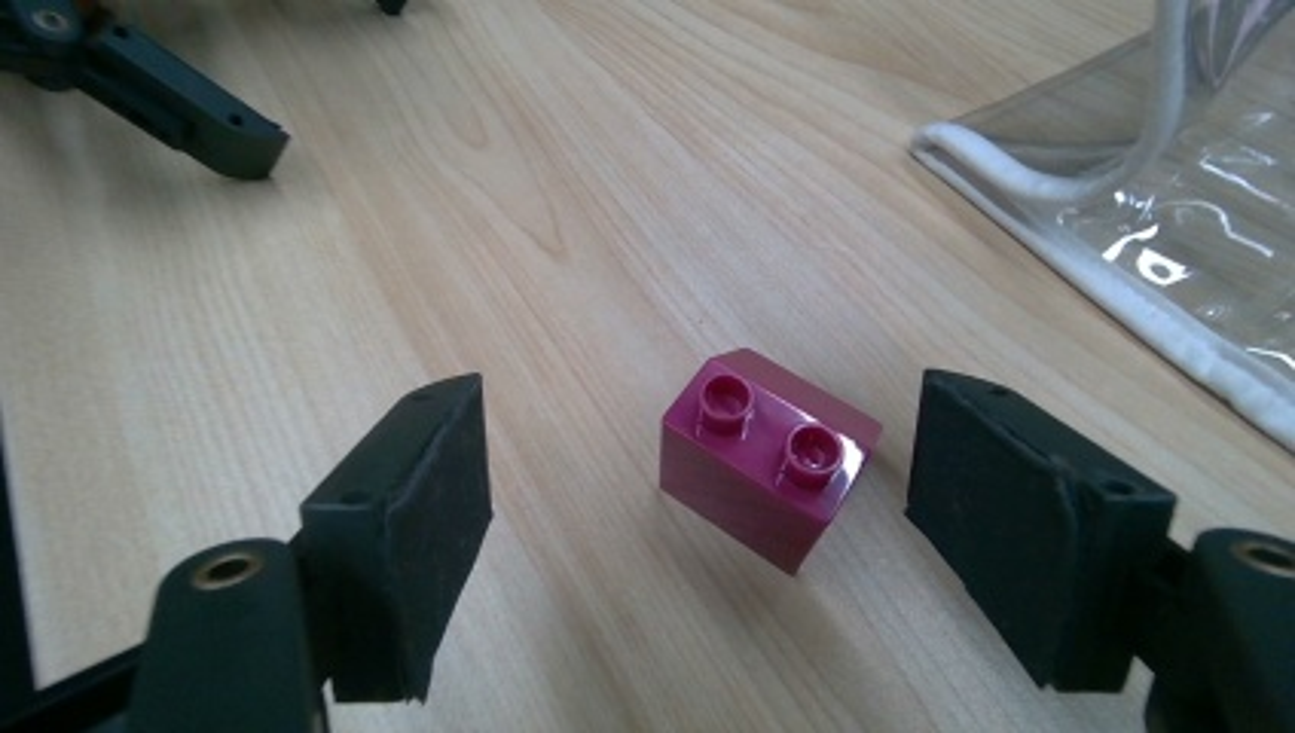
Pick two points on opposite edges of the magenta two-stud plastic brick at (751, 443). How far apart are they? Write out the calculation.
Real span ≈ 3.1 cm
Edges: (680, 396), (840, 503)
Span in the image = √((840 − 680)² + (503 − 396)²) = 192 px
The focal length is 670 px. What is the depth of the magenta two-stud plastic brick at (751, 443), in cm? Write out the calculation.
Distance = focal length × real span / span in the image = 670 × 3.1 / 192 = 10.8 cm
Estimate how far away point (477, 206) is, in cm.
17.9
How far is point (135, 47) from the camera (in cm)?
15.1
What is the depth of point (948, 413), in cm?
9.0
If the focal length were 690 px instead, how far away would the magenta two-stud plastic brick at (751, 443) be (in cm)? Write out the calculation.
Distance = focal length × real span / span in the image = 690 × 3.1 / 192 = 11.1 cm
